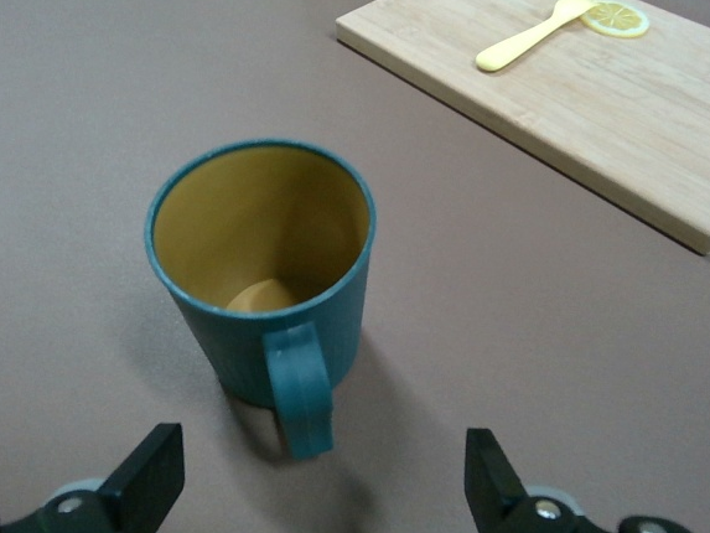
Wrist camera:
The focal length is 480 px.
Taking depth into account, what's the distance between pixel <596, 216> and pixel <699, 77>? Give it in millimetres.

Around 178 millimetres.

What's the depth of pixel <596, 216> in this frame? Give it in millimetres.

Around 306 millimetres.

Tell me how far it is between pixel <703, 531> and pixel <278, 430>. Give it in millimetres.

Around 189 millimetres.

